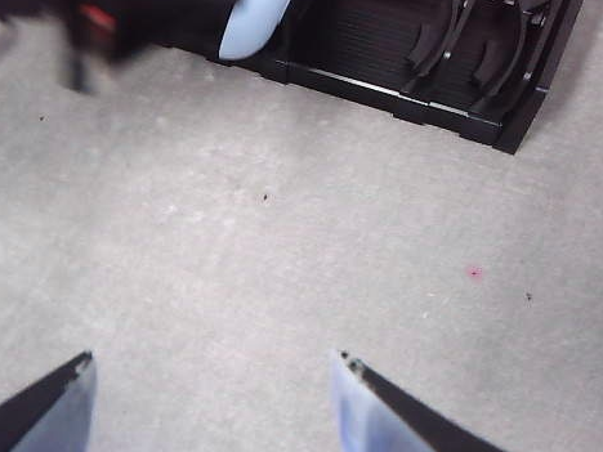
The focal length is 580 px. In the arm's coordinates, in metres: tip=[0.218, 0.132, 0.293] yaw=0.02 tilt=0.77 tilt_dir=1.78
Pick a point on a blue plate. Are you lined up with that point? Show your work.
Blue plate: at (259, 0)
Going straight down, the gripper lands at: (293, 446)
Error right in the image ≈ -0.005 m
Error up in the image ≈ 0.261 m
Image right, in the arm's axes = (cos(yaw), sin(yaw)) = (cos(0.02), sin(0.02)) = (1.000, 0.020)
Image up, in the arm's axes = (-sin(yaw), cos(yaw)) = (-0.020, 1.000)
Move = error right * image right + error up * image up = -0.005 * (1.000, 0.020) + 0.261 * (-0.020, 1.000) = (-0.010, 0.261) m
Target = tip + move = (0.218, 0.132) + (-0.010, 0.261) = (0.208, 0.393) m
Length of the move = sqrt((-0.010)^2 + 0.261^2) = 0.261 m
Lined up (within 0.02 m)? 0.261 >= 0.02, so no
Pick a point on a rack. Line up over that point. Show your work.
Rack: at (472, 63)
Going straight down, the gripper lands at: (293, 446)
Error right in the image ≈ 0.147 m
Error up in the image ≈ 0.278 m
Image right, in the arm's axes = (cos(yaw), sin(yaw)) = (cos(0.02), sin(0.02)) = (1.000, 0.020)
Image up, in the arm's axes = (-sin(yaw), cos(yaw)) = (-0.020, 1.000)
Move = error right * image right + error up * image up = 0.147 * (1.000, 0.020) + 0.278 * (-0.020, 1.000) = (0.141, 0.281) m
Target = tip + move = (0.218, 0.132) + (0.141, 0.281) = (0.359, 0.413) m
Length of the move = sqrt(0.141^2 + 0.281^2) = 0.314 m
Already lined up (within 0.02 m)? 0.314 >= 0.02, so no
